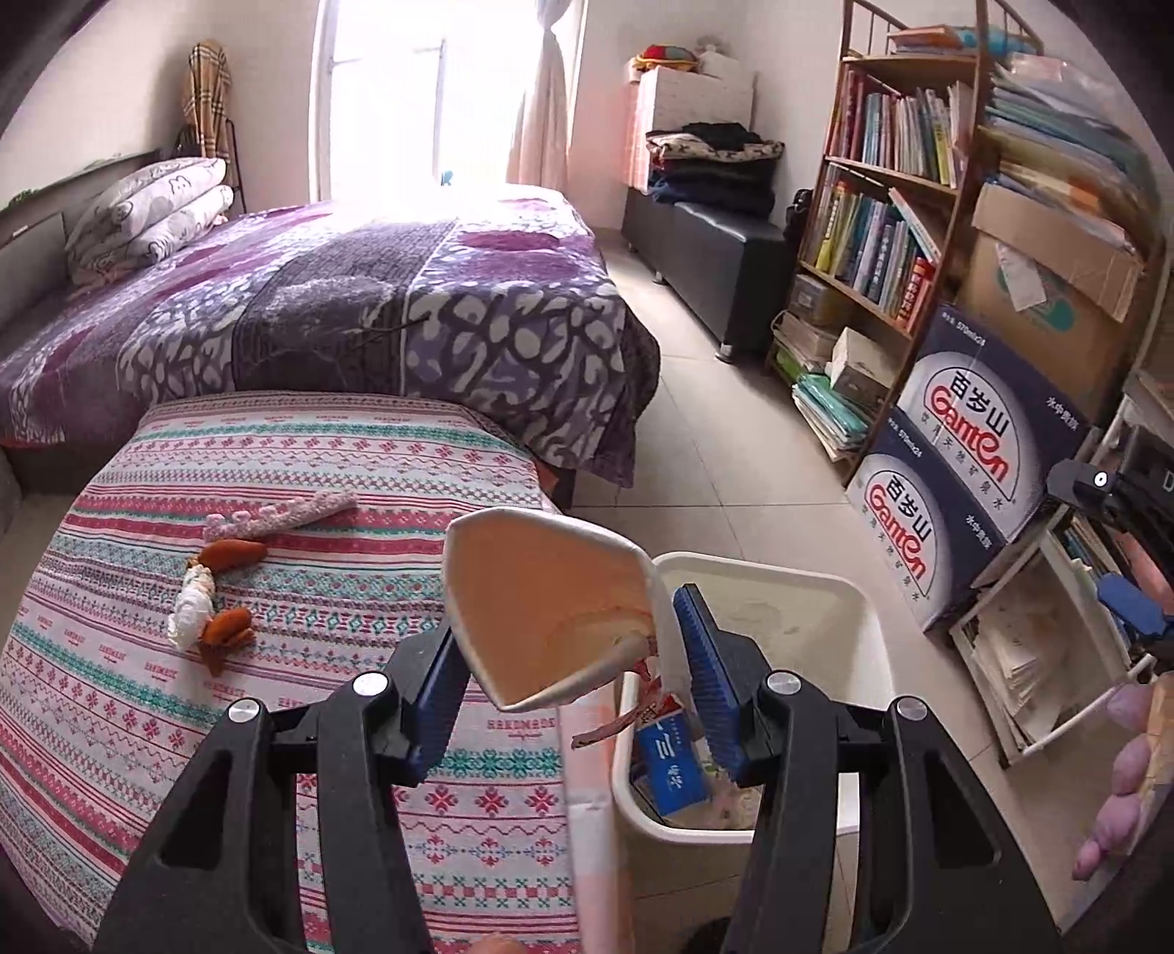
Estimate the squashed paper cup's real width, not how big it looks in the image.
[A] 8.3 centimeters [B] 4.5 centimeters
[B] 4.5 centimeters
How far from the camera would you say the patterned cushion is?
[A] 30.1 centimeters [B] 5.7 centimeters [C] 17.3 centimeters [D] 9.9 centimeters
[A] 30.1 centimeters
Tell me which of the squashed paper cup and the white bin is more distant from the lens.
[A] the white bin [B] the squashed paper cup
[A] the white bin
